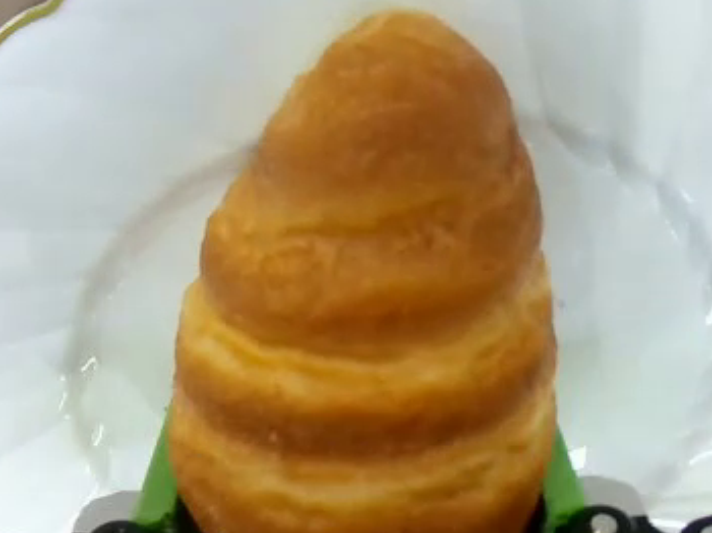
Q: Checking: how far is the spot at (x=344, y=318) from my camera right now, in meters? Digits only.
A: 0.092
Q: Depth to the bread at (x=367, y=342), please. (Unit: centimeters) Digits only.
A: 9.3
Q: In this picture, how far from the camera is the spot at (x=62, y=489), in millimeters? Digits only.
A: 158
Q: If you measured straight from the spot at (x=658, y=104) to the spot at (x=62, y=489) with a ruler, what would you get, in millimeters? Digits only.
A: 149
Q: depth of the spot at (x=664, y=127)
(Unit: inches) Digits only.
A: 4.6
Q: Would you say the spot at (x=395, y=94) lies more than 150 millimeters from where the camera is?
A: No.
